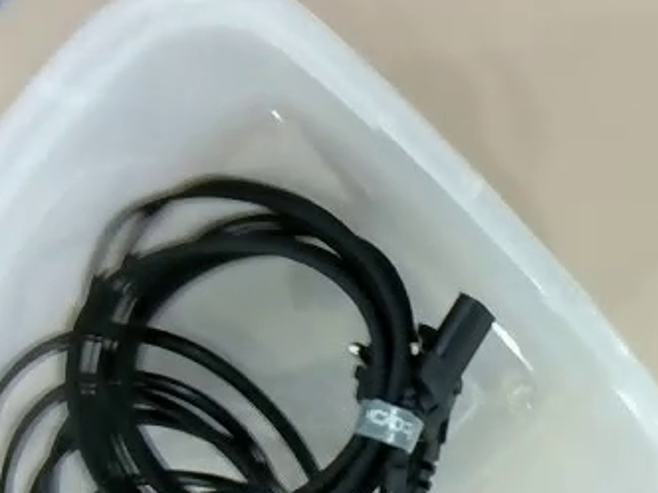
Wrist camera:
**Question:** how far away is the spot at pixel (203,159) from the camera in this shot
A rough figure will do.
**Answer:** 25 centimeters

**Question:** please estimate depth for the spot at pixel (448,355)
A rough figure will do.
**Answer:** 21 centimeters

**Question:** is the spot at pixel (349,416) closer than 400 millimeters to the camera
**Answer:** yes

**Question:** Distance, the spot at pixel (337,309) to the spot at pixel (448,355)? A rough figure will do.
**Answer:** 7 centimeters

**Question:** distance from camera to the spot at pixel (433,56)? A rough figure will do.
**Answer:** 26 centimeters

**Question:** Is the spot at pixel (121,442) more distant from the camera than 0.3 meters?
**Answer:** no

